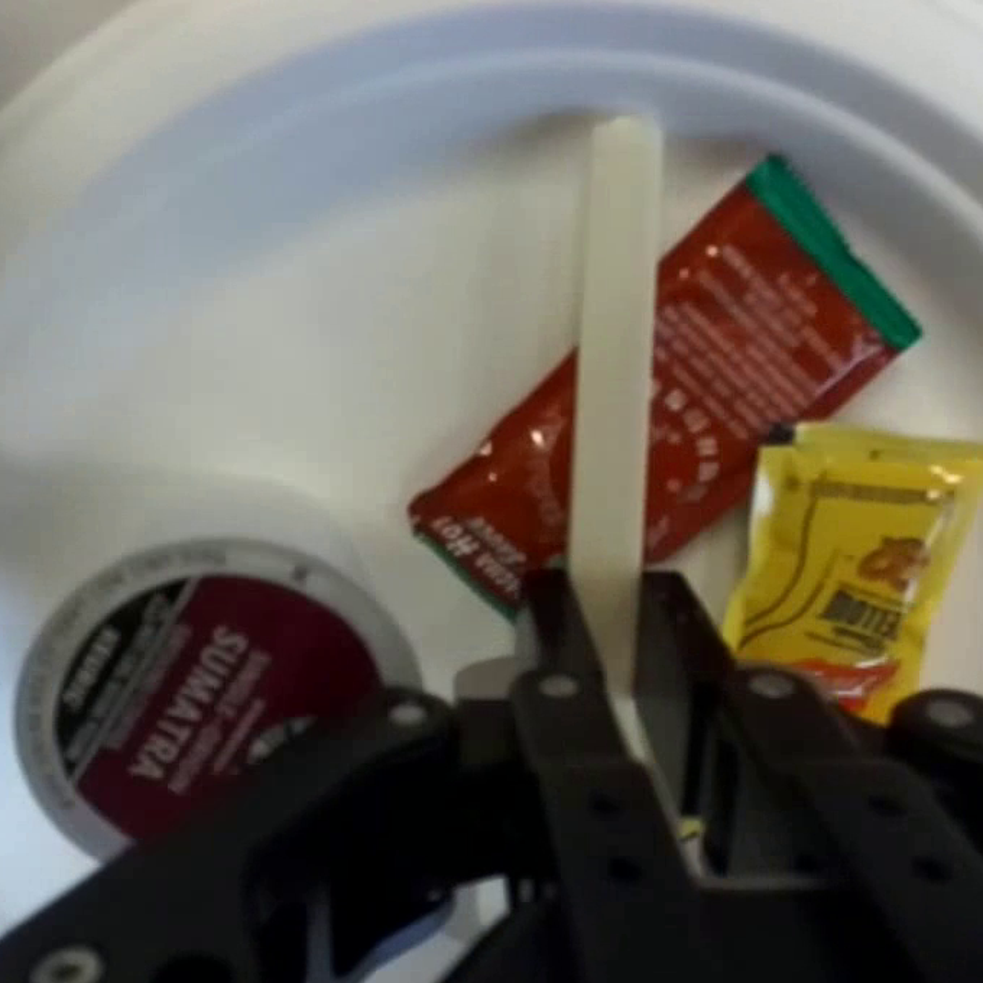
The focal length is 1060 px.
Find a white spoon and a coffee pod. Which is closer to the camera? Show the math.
White spoon: pixel (620, 318), depth ≈ 15.3 cm
Coffee pod: pixel (211, 694), depth ≈ 13.0 cm
Compare the depths: 13.0 < 15.3
Closer: coffee pod
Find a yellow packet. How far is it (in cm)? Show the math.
Location: (869, 555)
Endpoints: (749, 519), (944, 589)
Span in pixels = √((944 - 749)² + (589 - 519)²) = 207 px
Physical span ≈ 3.2 cm
Depth = focal length × physical span / span in pixels = 1060 × 3.2 / 207 = 16.4 cm
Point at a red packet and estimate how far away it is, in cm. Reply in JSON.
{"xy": [746, 340], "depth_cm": 15.9}
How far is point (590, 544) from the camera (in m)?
0.16
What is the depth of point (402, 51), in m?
0.14
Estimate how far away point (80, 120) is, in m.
0.14
